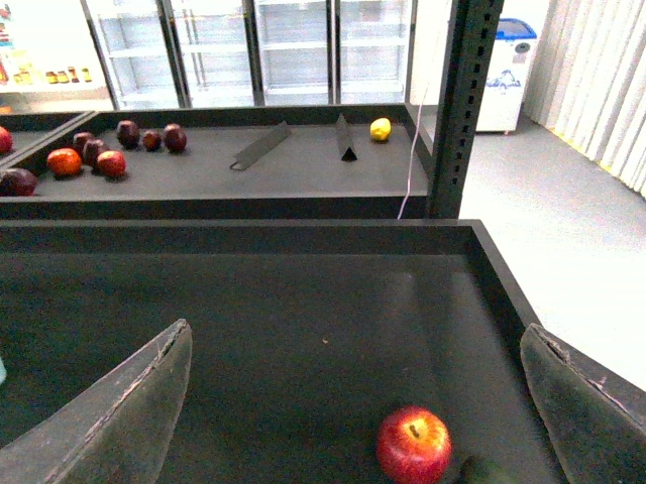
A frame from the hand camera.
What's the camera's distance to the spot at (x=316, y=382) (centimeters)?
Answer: 56.6
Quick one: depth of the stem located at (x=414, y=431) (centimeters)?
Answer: 42.8
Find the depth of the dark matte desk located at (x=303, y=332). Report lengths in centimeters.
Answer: 64.5
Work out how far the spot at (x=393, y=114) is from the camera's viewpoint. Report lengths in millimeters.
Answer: 1469
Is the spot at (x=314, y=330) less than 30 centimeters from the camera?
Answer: No.
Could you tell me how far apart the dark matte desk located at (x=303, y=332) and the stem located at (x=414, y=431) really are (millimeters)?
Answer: 260
